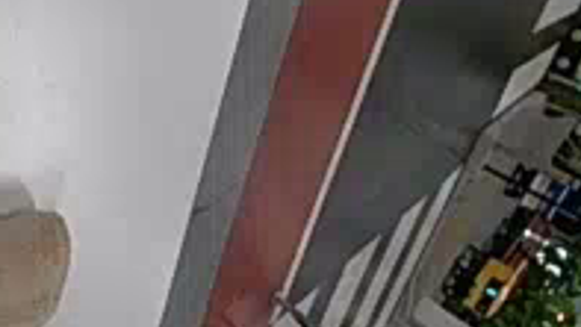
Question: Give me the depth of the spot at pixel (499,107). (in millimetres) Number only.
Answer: 6918

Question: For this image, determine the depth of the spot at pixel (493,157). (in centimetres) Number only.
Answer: 700

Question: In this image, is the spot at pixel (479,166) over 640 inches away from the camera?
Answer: nope

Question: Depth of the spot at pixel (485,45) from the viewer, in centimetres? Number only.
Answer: 498

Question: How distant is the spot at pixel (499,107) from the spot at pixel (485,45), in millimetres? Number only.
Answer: 2075

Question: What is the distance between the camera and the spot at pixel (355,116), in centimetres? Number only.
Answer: 341

